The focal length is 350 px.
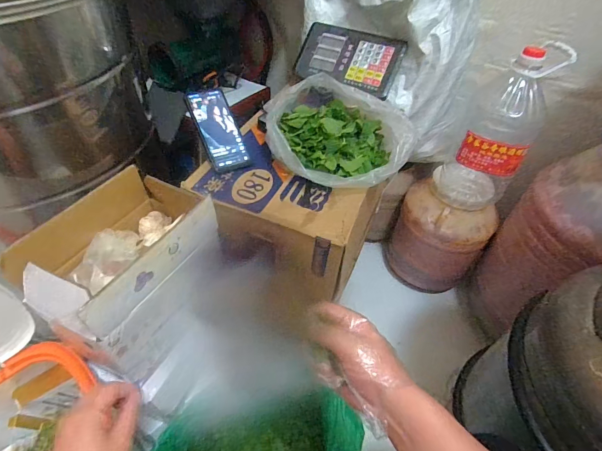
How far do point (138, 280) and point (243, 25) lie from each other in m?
0.775

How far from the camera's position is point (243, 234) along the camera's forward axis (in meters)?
0.619

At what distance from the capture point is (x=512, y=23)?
83.4 cm

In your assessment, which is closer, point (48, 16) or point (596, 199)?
point (48, 16)

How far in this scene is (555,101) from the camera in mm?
876

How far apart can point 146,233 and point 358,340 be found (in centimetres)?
44.0

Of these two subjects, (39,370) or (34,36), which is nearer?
(34,36)

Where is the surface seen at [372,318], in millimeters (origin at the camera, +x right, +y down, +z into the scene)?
(247, 319, 1211)

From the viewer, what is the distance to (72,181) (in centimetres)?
60.8

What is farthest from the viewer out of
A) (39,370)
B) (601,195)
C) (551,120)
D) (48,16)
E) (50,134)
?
(551,120)

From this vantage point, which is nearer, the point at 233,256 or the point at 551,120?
the point at 233,256

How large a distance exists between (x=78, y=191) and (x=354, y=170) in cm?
49.7

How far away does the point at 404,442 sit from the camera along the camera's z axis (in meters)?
0.356

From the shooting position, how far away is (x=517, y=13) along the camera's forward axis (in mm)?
818

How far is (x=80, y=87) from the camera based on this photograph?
564 mm

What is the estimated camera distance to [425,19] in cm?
73.4

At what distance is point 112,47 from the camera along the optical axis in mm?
580

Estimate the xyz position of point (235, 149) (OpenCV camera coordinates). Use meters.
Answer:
(-0.122, -0.140, 0.646)

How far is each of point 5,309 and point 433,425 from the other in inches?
23.71

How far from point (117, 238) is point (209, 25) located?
62.6cm

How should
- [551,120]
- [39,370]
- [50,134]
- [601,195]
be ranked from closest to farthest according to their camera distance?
[50,134], [39,370], [601,195], [551,120]

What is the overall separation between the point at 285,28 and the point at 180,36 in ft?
1.012

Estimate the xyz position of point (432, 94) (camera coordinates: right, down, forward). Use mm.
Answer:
(309, -307, 827)
